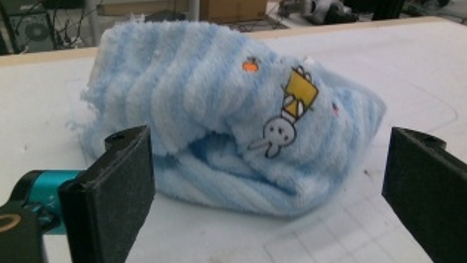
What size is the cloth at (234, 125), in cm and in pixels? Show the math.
Physical size: about 16.6 cm
Opposite edges: (92, 72), (350, 169)
Size in pixels = sqrt((350 - 92)^2 + (169 - 72)^2) = 276 px
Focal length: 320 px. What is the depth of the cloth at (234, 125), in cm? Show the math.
Depth = focal length * physical size / size in pixels = 320 * 16.6 / 276 = 19.2 cm
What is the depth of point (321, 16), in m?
2.41
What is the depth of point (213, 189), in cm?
18.2
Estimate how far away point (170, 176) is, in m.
0.19
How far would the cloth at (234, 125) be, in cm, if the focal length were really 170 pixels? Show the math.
Depth = focal length * physical size / size in pixels = 170 * 16.6 / 276 = 10.2 cm
